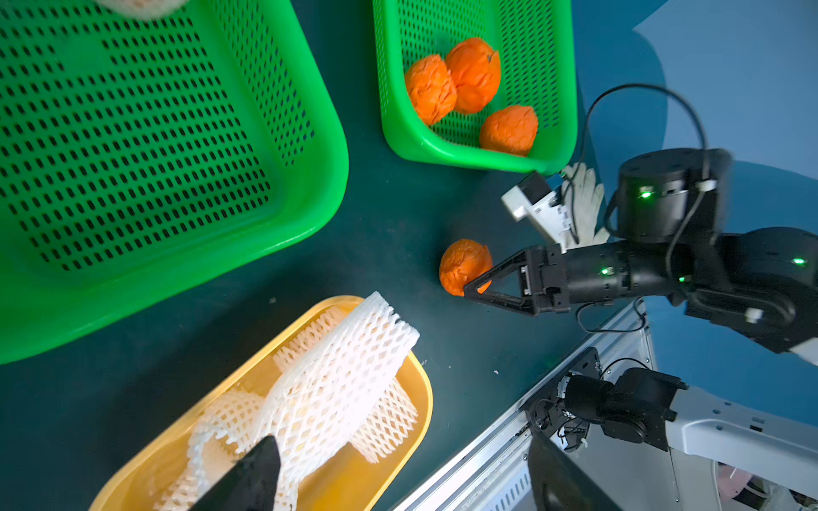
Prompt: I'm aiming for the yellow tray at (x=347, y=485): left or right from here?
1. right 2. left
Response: 2

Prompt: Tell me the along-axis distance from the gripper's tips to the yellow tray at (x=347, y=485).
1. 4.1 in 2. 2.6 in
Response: 1

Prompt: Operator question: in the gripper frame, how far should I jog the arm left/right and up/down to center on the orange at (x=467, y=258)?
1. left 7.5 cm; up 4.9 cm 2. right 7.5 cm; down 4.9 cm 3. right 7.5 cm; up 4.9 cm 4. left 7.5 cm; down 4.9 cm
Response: 2

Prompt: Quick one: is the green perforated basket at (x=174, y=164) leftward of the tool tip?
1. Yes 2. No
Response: 1

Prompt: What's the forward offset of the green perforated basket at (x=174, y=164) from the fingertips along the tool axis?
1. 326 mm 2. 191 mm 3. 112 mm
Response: 2

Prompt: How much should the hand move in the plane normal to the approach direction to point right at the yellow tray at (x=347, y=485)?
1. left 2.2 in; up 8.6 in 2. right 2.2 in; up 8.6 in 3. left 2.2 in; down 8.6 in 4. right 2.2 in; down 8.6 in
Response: 3

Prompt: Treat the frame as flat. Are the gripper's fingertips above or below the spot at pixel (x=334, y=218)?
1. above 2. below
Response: 2

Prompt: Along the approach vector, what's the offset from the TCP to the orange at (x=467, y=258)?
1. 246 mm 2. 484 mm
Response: 1

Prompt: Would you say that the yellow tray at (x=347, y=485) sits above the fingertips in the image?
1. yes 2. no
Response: 2

